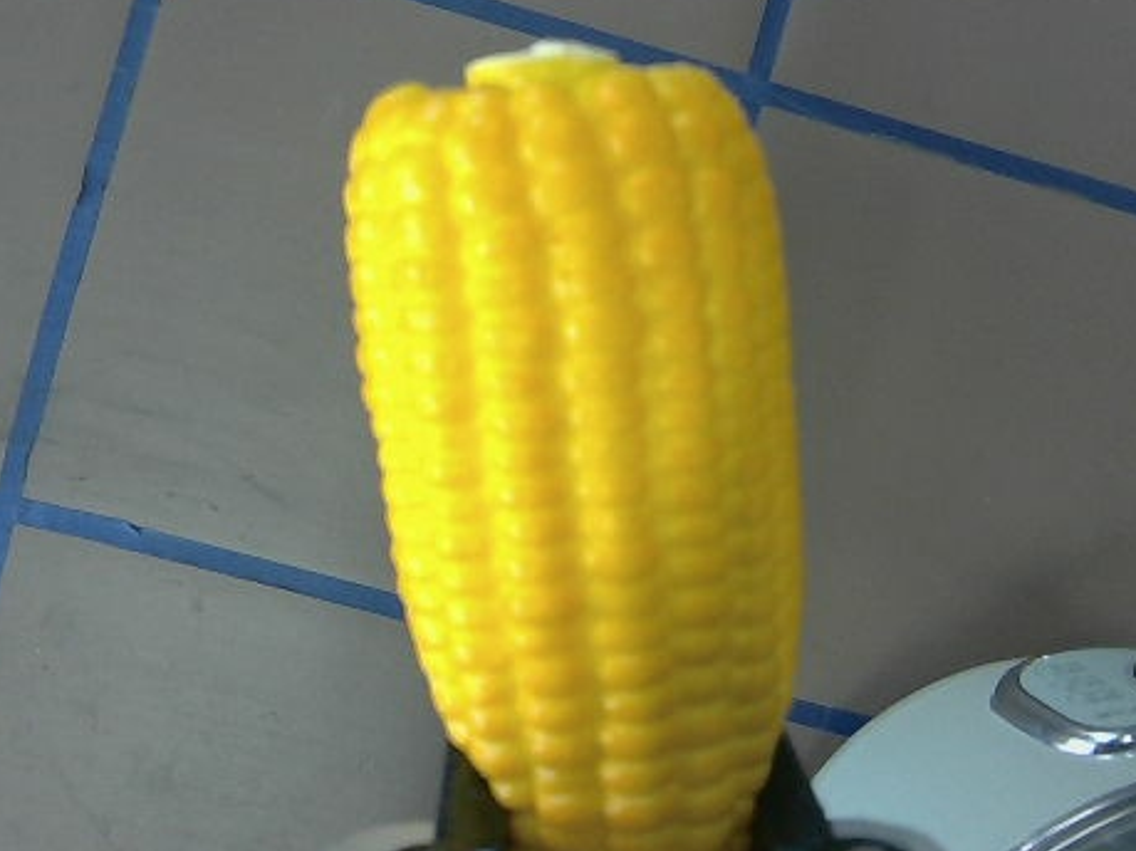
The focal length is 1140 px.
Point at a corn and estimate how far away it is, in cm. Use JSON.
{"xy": [568, 265], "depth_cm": 11.4}
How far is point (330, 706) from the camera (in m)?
0.46
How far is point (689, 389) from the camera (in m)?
0.12
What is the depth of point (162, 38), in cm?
44.5
